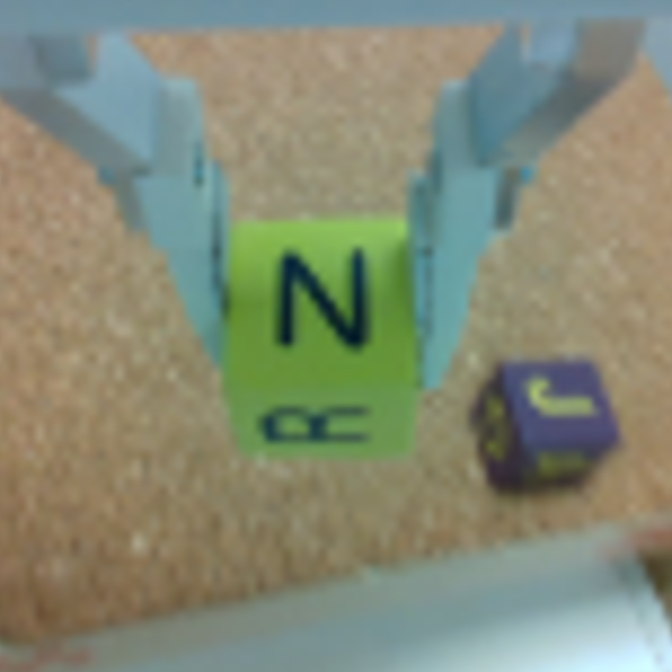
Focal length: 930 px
(1) The point at 596,623 — depth? Use a full sentence.
Solution: The camera sees the point at 596,623 at a depth of 426 millimeters.
(2) Estimate the real-world distance between the point at 39,420 and the point at 596,623. Reply in plain English.
Solution: Straight-line distance, the point at 39,420 to the point at 596,623: 266 millimeters.
(3) Please tell me the depth of the point at 455,375 as seen from the camera. Use a full sentence.
Solution: Along the camera's viewing axis, the point at 455,375 is 353 millimeters out.
(4) Along the viewing direction, how far away is the point at 667,305? Use a full sentence.
Solution: The distance from the camera to the point at 667,305 is 397 millimeters.
